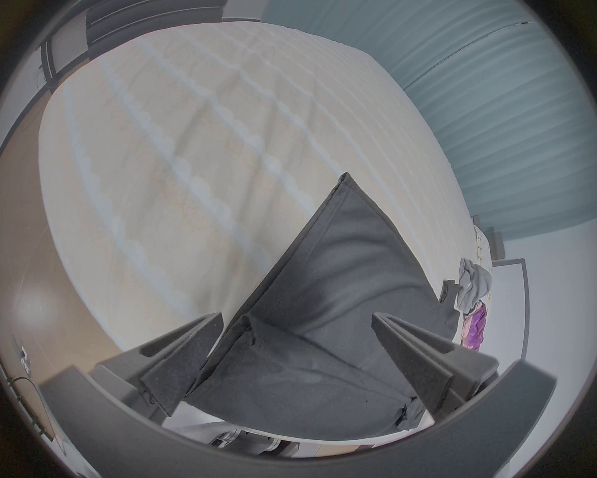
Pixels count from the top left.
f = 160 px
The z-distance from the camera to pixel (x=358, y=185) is 22.4 cm.
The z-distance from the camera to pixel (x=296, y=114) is 19.3 cm.
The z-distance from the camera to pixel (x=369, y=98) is 32.9 cm.
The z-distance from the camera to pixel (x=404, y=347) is 5.9 cm.
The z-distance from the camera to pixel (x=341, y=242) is 18.4 cm.
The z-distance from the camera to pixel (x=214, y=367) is 10.3 cm.
